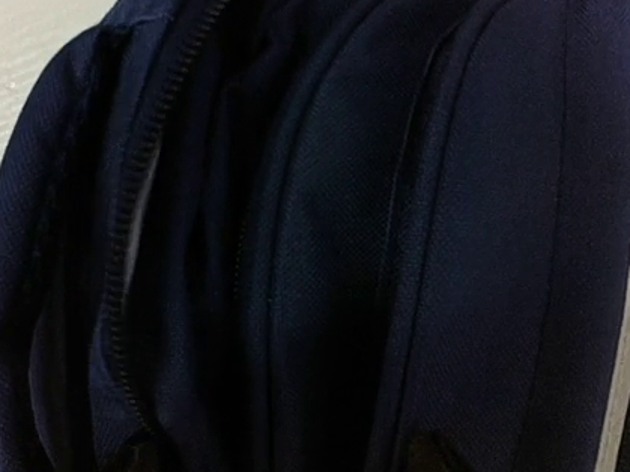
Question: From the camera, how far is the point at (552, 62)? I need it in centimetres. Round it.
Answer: 11 centimetres

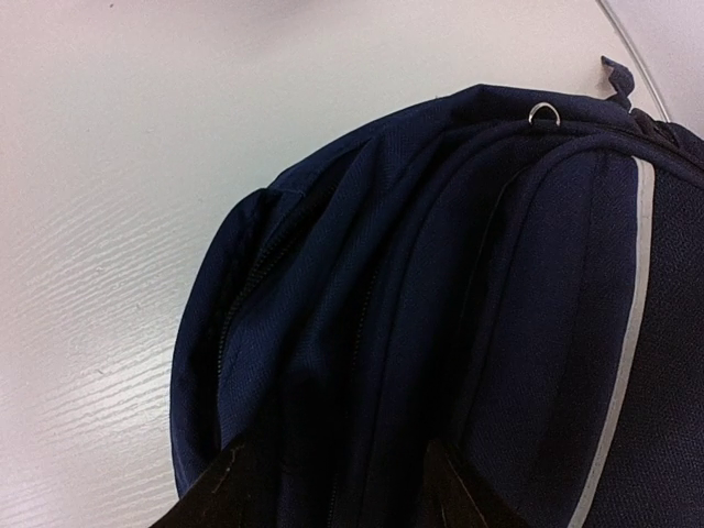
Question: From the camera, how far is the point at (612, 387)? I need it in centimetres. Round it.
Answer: 14 centimetres

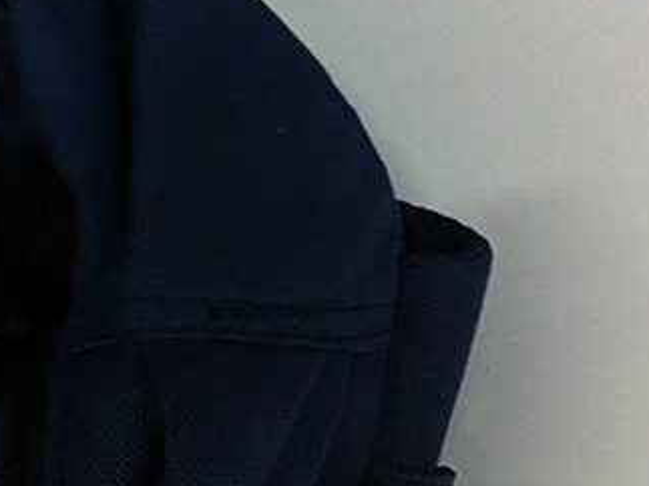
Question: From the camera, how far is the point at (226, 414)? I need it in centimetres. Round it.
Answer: 10 centimetres

